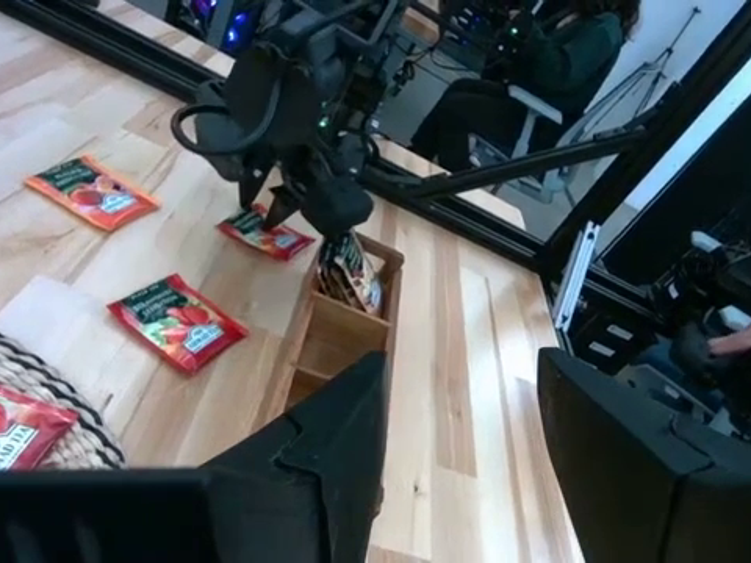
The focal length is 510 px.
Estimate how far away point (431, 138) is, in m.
2.022
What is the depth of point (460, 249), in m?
0.675
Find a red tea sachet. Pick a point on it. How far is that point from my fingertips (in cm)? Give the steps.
Where the fingertips would meet: at (467, 375), depth ≈ 11.0 cm
Red tea sachet: at (179, 322), depth ≈ 36.5 cm
Forward = object depth - fingertip depth = 36.5 - 11.0 = 25.5 cm
Right of the fingertips ≈ -18.5 cm
Down from the fingertips ≈ 0.7 cm
Distance = sqrt(forward^2 + right^2 + down^2) = sqrt(25.5^2 + (-18.5)^2 + 0.7^2) = 31.5 cm
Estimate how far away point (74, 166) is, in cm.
42.3
